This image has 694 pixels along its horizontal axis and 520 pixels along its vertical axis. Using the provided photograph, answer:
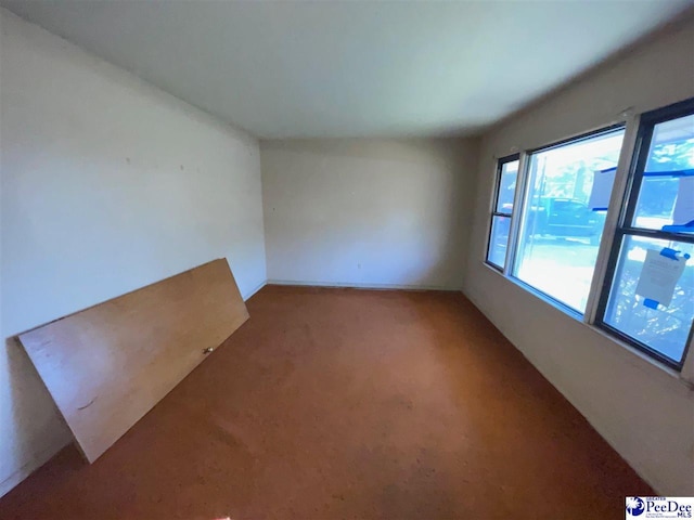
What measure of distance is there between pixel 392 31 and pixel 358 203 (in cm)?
317

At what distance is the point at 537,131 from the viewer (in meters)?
2.70

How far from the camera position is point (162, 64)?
1.93 m

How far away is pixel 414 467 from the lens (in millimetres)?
1640

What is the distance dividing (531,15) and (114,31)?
2.17 meters

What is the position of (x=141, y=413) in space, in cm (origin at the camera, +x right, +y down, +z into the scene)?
(-146, 109, 199)

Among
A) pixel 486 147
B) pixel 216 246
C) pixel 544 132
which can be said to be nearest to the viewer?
pixel 544 132

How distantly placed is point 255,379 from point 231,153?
2.88m

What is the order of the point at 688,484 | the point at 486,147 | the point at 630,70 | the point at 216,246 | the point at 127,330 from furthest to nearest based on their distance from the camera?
the point at 486,147 → the point at 216,246 → the point at 127,330 → the point at 630,70 → the point at 688,484

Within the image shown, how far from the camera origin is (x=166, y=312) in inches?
96.9

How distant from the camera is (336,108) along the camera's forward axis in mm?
2850

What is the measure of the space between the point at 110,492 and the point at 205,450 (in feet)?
1.50

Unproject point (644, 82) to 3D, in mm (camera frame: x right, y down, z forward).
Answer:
(1715, -1021, 1611)

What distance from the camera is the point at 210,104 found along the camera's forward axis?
2781mm

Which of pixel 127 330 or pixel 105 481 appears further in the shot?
pixel 127 330

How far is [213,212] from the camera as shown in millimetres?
3309

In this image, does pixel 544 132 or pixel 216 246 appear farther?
pixel 216 246

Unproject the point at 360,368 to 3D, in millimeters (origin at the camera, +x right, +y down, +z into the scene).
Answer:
(126, 1013, 2600)

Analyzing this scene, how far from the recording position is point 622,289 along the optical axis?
185 centimetres

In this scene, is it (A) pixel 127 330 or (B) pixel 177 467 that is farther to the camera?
(A) pixel 127 330

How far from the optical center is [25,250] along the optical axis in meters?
1.50

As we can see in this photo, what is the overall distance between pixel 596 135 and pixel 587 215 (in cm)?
58

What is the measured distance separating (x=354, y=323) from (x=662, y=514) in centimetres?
266
